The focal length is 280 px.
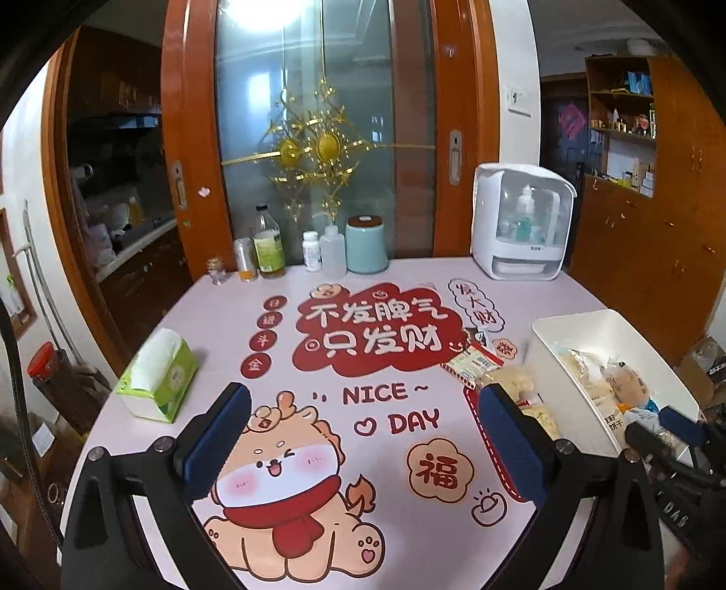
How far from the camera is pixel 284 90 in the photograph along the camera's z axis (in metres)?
0.556

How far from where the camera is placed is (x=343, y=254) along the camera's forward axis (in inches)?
27.78

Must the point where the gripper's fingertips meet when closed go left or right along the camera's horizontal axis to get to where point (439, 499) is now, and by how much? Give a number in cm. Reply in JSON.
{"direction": "right", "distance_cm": 8.7}

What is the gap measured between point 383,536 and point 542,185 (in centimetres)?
78.8

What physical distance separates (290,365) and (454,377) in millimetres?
266

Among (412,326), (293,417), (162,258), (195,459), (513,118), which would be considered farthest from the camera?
(162,258)

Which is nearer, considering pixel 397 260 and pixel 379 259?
pixel 379 259

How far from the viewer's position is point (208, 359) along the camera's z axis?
458 mm

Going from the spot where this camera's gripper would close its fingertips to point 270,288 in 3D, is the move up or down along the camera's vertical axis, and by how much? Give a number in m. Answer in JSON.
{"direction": "up", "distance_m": 0.083}

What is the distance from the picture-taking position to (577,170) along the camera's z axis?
6.471 ft

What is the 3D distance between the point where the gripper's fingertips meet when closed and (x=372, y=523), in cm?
21.8

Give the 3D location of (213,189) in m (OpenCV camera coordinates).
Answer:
(-0.415, -0.334, 0.659)

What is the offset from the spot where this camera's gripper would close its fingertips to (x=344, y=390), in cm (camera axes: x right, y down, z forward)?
(-2.4, 8.6, 27.0)

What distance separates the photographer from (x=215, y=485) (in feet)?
0.846

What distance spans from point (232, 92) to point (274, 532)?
3.032 feet

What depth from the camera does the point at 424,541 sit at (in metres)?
0.208

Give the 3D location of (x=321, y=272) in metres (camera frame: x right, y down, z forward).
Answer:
(-0.107, -0.094, 0.739)

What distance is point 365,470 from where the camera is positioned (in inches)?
11.40

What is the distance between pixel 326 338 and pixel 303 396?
0.137m

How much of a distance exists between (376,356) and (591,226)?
2233mm

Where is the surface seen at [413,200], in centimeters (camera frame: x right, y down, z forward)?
(15.2, -31.0, 75.9)

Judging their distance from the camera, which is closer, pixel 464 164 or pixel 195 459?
pixel 195 459

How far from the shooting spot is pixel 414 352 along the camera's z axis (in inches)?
18.28

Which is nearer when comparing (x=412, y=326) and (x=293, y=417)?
(x=293, y=417)

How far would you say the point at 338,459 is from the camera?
304 mm

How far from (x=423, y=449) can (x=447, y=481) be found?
53 mm

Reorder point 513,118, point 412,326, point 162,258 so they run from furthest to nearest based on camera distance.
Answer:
point 162,258
point 513,118
point 412,326
